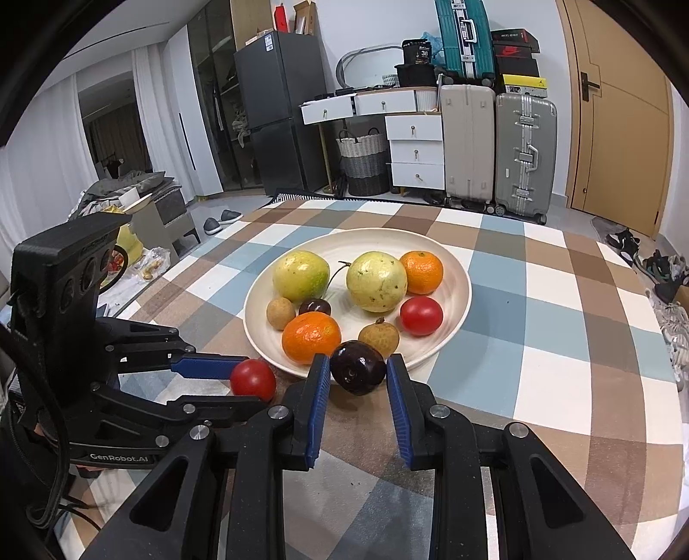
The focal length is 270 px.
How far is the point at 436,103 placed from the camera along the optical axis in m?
1.347

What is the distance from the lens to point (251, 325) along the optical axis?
237 mm

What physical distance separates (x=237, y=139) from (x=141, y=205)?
74.76 inches

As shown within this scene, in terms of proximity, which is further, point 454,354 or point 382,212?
point 382,212

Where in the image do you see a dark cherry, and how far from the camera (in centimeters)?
(358, 366), 12.5 centimeters

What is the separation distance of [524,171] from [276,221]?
1576mm

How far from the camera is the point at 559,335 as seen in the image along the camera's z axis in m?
0.206

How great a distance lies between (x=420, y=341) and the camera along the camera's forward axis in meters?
0.228

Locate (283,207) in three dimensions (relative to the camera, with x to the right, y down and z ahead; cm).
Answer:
(-17.3, -21.3, 58.3)

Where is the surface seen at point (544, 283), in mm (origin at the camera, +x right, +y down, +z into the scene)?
(227, -18, 262)

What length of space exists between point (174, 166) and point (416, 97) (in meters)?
3.498

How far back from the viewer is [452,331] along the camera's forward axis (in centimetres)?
19.7

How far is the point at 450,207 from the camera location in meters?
1.741

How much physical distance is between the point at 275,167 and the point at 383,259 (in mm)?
2498

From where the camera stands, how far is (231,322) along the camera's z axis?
0.950ft

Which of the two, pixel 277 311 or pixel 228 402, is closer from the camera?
pixel 228 402

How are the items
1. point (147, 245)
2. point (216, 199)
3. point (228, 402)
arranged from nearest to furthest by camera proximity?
point (228, 402) → point (147, 245) → point (216, 199)

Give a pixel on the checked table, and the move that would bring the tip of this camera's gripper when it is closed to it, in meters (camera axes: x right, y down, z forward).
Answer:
(560, 310), offset (0.223, -0.022, 0.099)

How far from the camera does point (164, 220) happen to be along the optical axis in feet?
5.026
